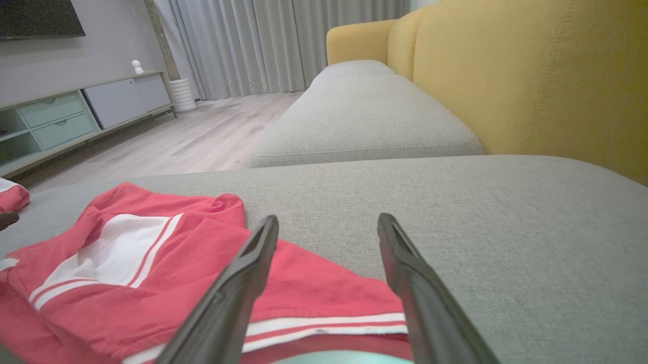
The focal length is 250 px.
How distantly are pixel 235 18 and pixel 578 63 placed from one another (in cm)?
381.2

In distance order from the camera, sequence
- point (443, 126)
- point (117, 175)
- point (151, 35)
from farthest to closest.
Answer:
point (151, 35)
point (117, 175)
point (443, 126)

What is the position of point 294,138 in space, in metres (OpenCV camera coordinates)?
(-0.072, -0.155, 0.603)

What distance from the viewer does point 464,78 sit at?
69.8cm

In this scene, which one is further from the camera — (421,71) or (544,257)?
(421,71)

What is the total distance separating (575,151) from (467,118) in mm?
273

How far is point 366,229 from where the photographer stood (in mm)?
239

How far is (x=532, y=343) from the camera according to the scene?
0.474 feet

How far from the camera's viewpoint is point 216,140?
1894 millimetres

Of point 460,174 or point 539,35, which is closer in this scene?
point 460,174

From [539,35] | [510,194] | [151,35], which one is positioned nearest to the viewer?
[510,194]

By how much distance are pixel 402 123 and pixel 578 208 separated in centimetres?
40.3

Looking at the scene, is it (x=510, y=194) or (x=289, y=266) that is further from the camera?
(x=510, y=194)

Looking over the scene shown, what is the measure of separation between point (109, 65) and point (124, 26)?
20.09 inches

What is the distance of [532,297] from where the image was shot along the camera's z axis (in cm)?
16.8

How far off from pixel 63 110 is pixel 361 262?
8.098ft

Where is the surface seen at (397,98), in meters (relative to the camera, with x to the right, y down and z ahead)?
(0.232, -0.333, 0.793)

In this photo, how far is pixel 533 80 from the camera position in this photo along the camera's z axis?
437mm

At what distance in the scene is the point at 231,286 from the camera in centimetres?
7.4

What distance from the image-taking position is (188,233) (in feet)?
0.723

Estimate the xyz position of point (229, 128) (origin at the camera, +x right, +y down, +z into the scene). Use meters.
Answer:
(-0.824, -0.638, 2.149)

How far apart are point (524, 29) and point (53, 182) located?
2.400m

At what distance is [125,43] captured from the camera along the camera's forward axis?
97.05 inches
